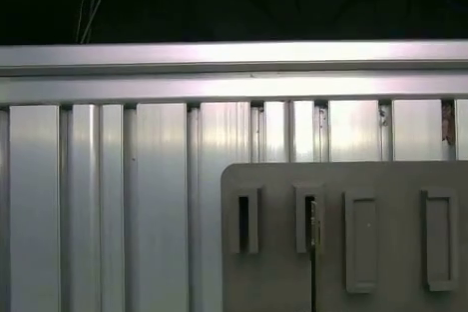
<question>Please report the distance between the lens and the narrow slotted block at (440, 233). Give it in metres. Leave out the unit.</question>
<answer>0.228</answer>
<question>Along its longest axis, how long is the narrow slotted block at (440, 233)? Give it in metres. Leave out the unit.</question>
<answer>0.058</answer>
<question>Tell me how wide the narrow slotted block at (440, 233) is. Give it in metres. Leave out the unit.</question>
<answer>0.020</answer>
